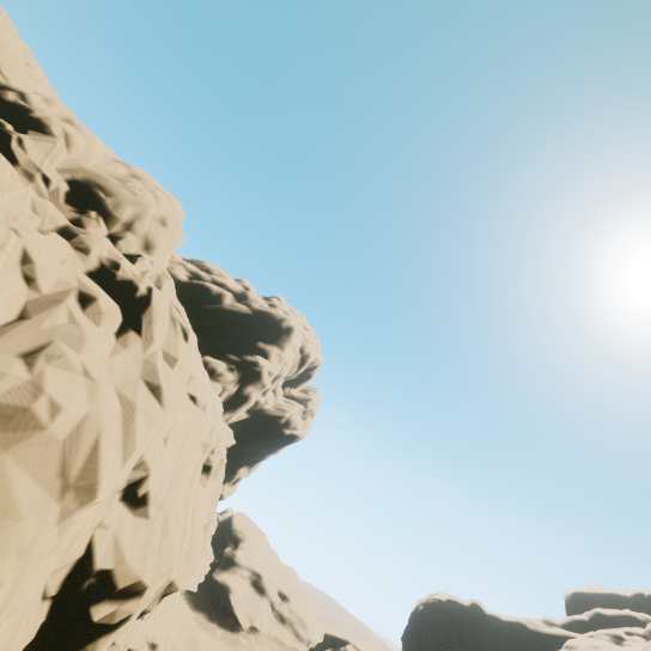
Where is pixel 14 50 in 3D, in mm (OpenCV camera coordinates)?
(-19173, -16809, 24008)

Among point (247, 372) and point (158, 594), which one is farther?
point (247, 372)

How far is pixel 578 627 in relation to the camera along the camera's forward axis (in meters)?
50.0

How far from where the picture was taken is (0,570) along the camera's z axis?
743 centimetres

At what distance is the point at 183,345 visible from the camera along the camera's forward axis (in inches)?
662

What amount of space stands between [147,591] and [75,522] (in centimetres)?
556

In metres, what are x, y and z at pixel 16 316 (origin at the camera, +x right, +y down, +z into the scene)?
(-9.56, -0.24, 11.58)

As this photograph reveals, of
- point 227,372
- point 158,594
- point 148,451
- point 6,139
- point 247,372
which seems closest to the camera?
point 148,451

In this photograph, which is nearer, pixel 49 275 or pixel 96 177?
pixel 49 275

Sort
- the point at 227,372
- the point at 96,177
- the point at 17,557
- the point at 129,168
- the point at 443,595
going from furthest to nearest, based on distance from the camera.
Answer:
the point at 443,595, the point at 227,372, the point at 129,168, the point at 96,177, the point at 17,557

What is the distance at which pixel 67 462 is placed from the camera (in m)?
9.75

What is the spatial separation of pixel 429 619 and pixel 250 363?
5506cm

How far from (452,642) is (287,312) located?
55.5m

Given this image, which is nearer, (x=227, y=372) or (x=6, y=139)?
(x=6, y=139)

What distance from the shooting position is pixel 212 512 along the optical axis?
1885 cm

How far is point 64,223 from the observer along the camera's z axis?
17737 millimetres

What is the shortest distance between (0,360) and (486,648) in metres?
69.7

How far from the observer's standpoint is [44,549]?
838 cm

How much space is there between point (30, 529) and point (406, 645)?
73750mm

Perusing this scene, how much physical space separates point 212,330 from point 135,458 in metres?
23.5

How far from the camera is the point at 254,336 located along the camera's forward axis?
121 feet

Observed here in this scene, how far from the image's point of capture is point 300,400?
49.7 meters

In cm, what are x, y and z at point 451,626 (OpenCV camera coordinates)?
(1917, 4608, 5655)
